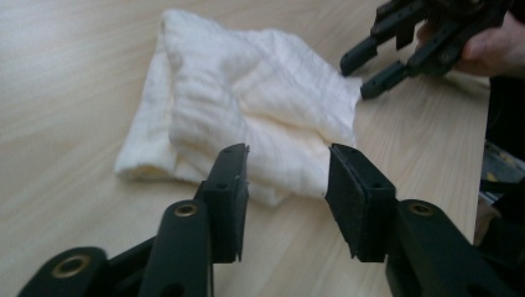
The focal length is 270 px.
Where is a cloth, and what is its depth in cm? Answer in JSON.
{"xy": [260, 116], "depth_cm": 17.9}
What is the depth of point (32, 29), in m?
0.195
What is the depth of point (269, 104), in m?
0.177
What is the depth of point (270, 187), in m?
0.163
